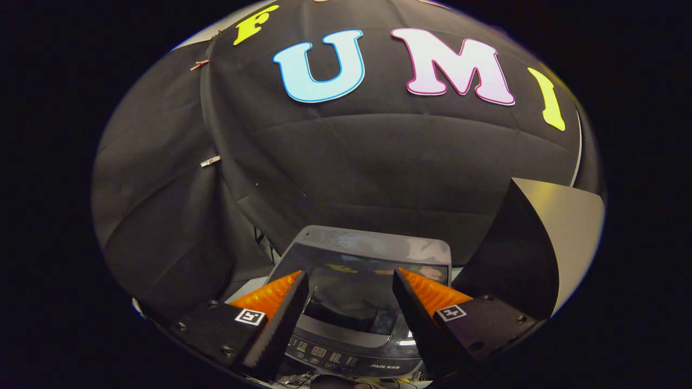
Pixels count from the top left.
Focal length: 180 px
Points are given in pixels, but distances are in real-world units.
The point at <201, 195> and the point at <419, 98>: distance? Answer in a sentence.

The point at <201, 195> and the point at <419, 98> are 1.002 m apart.

distance from camera to the point at <252, 153>? Answer in a sentence.

Looking through the camera, the point at <252, 153> is about 0.668 m away.

I'm checking: the point at <422, 287> further than 0.061 m from the camera? Answer yes or no.

yes

how far the point at <252, 153> from the point at <422, 287>
Answer in a sentence.

The Euclidean distance from the point at <252, 153> to the point at <422, 287> measures 0.805 m.

In this picture, how far from the camera is the point at <273, 148>? Answer in a sentence.

Measured from the camera, the point at <273, 148> is 0.626 m away.

